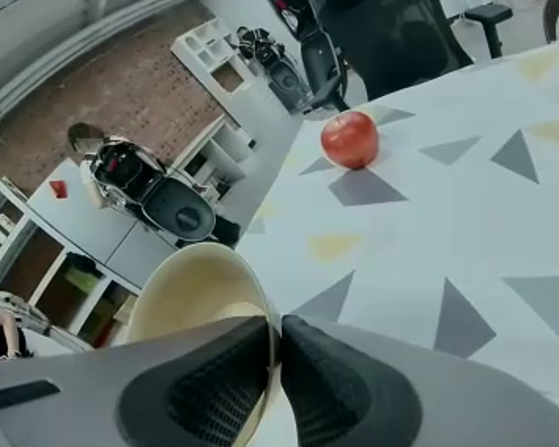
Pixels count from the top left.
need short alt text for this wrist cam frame Gripper holding a cream bowl near a red apple
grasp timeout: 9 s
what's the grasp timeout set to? 9 s
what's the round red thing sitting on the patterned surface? An apple
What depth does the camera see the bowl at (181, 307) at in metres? 0.15 meters.
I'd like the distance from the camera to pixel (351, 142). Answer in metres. 0.29 meters.
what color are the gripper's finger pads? The finger pads are black or very dark grey.
